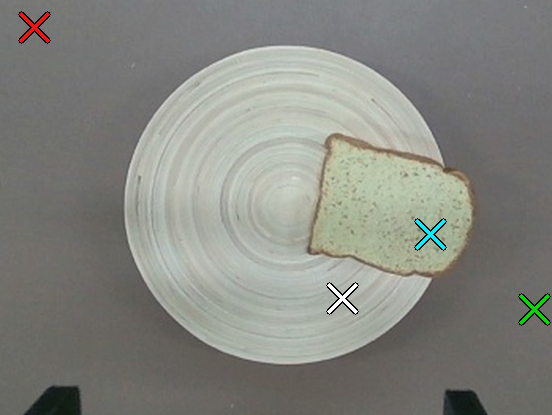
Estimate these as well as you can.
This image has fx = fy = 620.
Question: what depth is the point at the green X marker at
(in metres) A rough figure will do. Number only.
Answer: 0.61

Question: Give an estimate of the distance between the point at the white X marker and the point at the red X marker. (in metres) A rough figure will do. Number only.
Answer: 0.39

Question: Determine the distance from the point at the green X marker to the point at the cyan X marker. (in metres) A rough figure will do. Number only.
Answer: 0.16

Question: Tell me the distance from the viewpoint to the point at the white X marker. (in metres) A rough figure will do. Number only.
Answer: 0.59

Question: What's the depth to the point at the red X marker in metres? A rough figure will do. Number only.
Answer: 0.58

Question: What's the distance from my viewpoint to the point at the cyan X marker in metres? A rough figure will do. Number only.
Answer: 0.54

